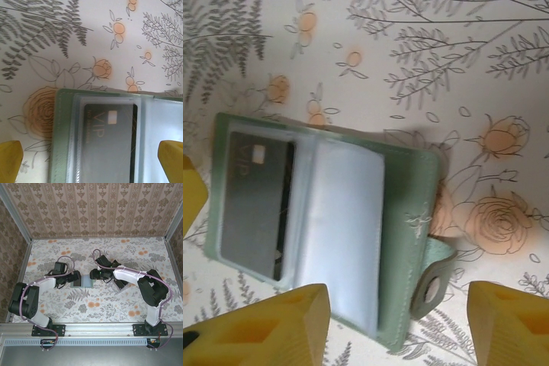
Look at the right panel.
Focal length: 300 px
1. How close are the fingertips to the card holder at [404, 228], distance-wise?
The card holder at [404, 228] is 0.054 m away.
